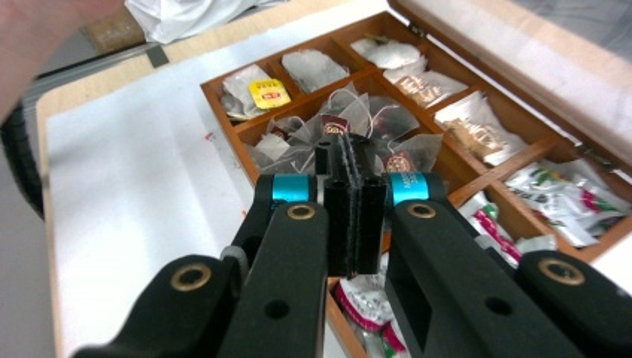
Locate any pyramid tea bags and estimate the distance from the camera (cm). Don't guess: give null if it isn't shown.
x=298, y=130, 23.0 cm

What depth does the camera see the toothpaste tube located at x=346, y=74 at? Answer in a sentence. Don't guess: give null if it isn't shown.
null

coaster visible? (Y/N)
N

